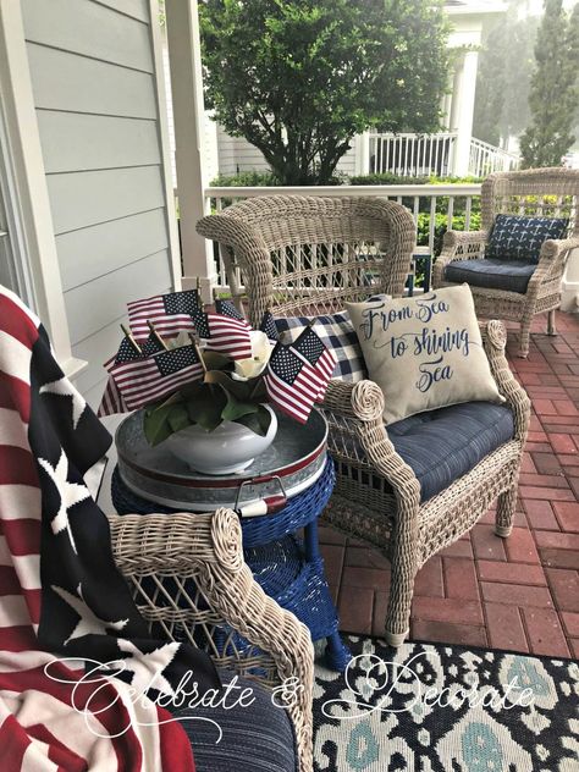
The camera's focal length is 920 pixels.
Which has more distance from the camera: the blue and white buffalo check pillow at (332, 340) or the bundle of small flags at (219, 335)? blue and white buffalo check pillow
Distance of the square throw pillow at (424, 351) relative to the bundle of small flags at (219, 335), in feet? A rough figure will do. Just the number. 3
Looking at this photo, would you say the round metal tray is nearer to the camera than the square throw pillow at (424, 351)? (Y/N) Y.
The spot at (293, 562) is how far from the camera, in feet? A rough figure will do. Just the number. 8
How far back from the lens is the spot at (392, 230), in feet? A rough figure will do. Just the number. 11
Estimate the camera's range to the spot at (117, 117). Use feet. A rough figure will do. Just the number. 9
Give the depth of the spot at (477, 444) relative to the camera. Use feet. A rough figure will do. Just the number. 9
